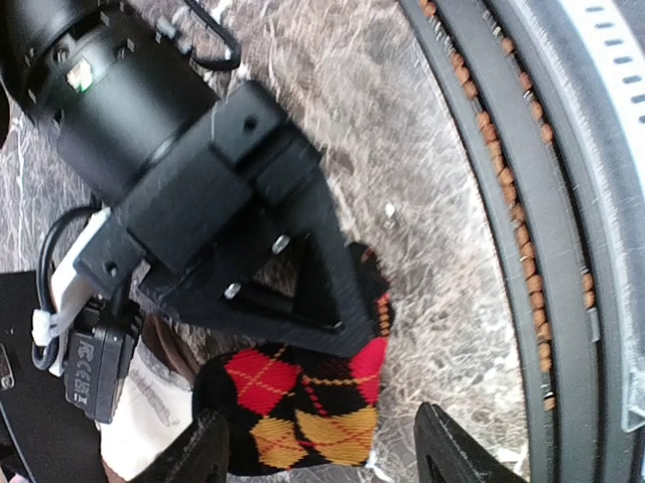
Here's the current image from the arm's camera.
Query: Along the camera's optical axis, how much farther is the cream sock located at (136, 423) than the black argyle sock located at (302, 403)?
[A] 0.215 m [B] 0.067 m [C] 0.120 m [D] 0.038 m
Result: [D] 0.038 m
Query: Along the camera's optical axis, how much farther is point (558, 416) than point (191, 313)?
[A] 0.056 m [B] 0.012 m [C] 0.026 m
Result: [C] 0.026 m
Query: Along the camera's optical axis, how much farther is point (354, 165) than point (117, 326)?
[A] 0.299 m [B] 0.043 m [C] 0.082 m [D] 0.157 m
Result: [B] 0.043 m
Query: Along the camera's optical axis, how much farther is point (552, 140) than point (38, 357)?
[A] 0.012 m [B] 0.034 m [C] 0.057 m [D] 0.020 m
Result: [B] 0.034 m
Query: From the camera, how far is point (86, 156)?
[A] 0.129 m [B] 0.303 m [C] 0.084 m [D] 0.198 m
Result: [C] 0.084 m
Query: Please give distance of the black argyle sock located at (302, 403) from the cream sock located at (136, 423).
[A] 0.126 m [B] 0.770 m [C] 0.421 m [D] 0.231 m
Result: [A] 0.126 m
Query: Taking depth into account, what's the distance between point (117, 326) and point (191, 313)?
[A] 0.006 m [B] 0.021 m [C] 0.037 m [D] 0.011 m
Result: [C] 0.037 m
